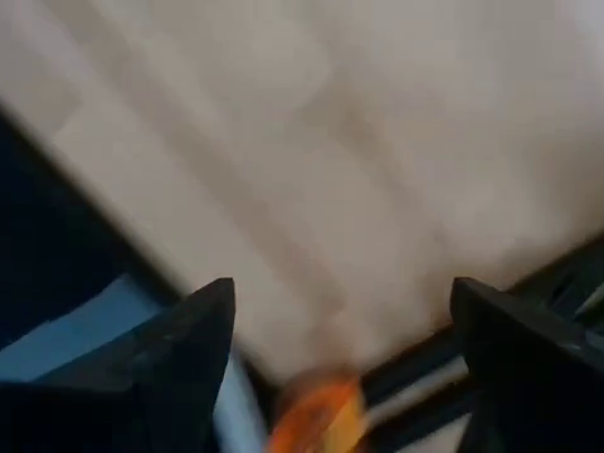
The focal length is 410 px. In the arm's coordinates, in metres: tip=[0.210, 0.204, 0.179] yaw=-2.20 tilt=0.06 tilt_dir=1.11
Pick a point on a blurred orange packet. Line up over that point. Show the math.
Blurred orange packet: at (313, 415)
Spot straight below the gripper: (345, 154)
Gap right in the image: about -0.019 m
Gap up in the image: about -0.192 m
Image right, in the arm's axes = (cos(yaw), sin(yaw)) = (cos(-2.20), sin(-2.20)) = (-0.589, -0.808)
Image up, in the arm's axes = (-sin(yaw), cos(yaw)) = (0.808, -0.589)
Move = gap right * image right + gap up * image up = -0.019 * (-0.589, -0.808) + (-0.192) * (0.808, -0.589) = (-0.144, 0.128) m
Goal = tip + move = (0.210, 0.204) + (-0.144, 0.128) = (0.066, 0.332) m
Length of the move = sqrt((-0.144)^2 + 0.128^2) = 0.193 m
Lined up already (within 0.02 m)? 0.193 >= 0.02, so no
